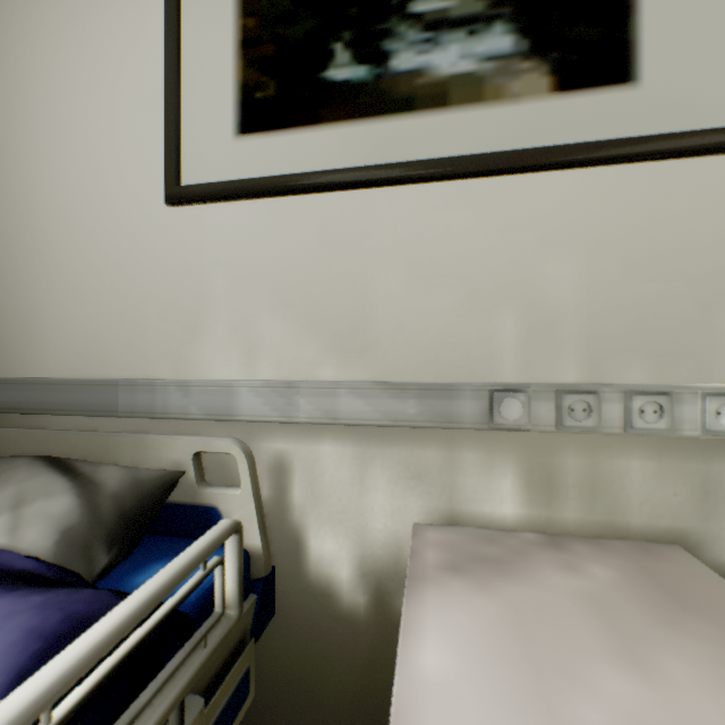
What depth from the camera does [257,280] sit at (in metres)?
0.92

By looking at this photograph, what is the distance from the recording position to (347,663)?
88 cm

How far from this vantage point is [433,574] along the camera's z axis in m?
0.60

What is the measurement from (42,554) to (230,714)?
44cm

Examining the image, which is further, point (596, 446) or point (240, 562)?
point (596, 446)

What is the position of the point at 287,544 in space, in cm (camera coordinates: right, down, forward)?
(-19, 45, 91)

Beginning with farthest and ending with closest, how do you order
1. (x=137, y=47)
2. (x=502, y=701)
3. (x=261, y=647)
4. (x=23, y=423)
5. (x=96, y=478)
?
(x=23, y=423) → (x=137, y=47) → (x=261, y=647) → (x=96, y=478) → (x=502, y=701)

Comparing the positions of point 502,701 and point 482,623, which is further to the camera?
point 482,623

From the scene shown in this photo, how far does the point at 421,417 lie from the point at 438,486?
0.58 ft

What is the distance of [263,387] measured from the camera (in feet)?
2.84

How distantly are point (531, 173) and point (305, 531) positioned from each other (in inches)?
38.7

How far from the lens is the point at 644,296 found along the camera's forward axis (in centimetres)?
75

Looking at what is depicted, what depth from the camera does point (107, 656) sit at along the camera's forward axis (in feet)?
1.51

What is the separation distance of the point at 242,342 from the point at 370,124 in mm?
611

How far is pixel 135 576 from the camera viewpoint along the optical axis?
0.69m

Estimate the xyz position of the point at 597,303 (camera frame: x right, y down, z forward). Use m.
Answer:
(0.50, -0.13, 0.77)

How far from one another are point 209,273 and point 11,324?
2.17 ft

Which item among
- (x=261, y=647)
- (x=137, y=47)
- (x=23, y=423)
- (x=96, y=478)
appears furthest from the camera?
(x=23, y=423)

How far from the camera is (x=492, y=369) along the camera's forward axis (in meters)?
0.81

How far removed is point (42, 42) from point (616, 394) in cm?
178

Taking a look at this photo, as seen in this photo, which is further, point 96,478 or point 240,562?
point 96,478

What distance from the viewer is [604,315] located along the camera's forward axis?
77cm

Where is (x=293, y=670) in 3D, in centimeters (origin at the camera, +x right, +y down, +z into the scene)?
(-17, 77, 90)
